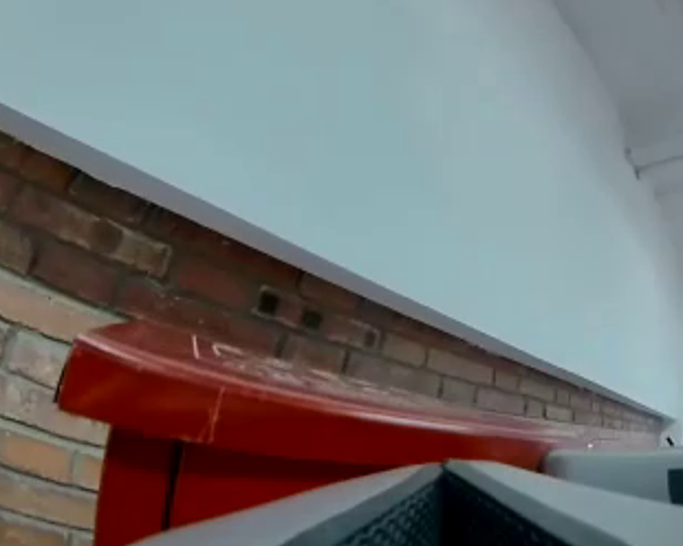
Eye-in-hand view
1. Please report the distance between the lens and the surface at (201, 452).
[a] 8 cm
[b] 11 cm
b
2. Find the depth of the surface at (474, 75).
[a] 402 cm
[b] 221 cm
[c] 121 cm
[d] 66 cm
d
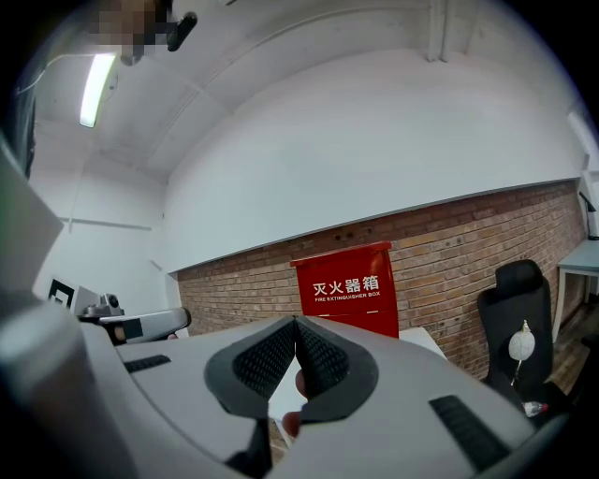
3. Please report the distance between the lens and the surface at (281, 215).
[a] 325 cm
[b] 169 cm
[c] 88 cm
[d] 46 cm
c
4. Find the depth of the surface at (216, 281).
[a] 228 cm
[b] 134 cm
b
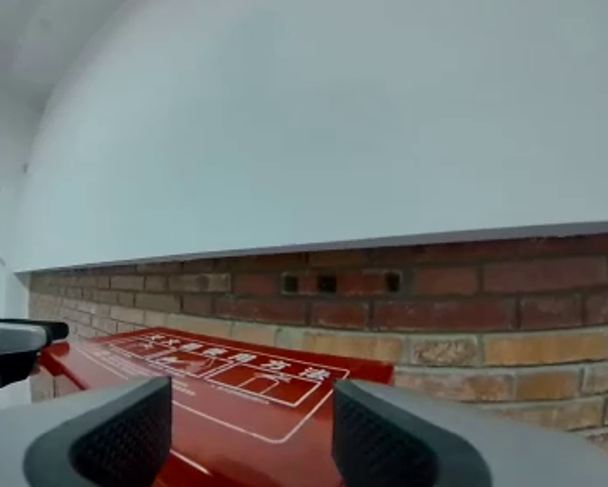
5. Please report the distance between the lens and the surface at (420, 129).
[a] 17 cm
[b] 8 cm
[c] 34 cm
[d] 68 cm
c
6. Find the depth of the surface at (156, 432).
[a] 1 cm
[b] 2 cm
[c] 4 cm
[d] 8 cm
d
